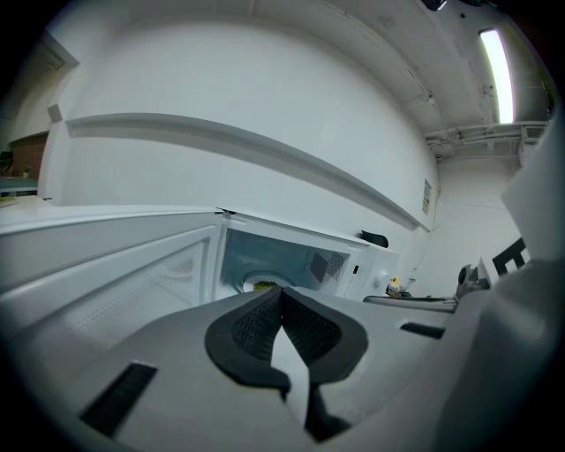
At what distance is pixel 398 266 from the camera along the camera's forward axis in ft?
5.650

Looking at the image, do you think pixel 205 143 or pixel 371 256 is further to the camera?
pixel 205 143

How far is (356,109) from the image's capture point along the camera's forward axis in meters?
0.937

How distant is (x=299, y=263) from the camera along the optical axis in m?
0.552

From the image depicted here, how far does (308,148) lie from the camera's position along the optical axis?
87.8 centimetres

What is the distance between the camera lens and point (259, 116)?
0.740m

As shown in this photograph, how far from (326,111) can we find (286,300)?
1297 mm

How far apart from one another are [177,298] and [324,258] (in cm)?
37.9

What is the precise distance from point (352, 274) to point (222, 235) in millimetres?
312

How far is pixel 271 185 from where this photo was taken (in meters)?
0.992

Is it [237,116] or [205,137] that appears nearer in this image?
[237,116]

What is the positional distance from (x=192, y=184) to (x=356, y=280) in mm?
1063

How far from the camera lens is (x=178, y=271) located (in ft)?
0.450

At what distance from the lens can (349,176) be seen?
104.9cm

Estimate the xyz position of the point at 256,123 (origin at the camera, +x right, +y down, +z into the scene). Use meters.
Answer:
(-0.164, -0.668, 0.746)

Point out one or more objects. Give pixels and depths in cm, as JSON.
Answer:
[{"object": "open microwave", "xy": [283, 260], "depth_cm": 54.8}]

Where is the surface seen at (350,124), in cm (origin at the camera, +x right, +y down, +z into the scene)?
(60.9, -89.4, 94.1)
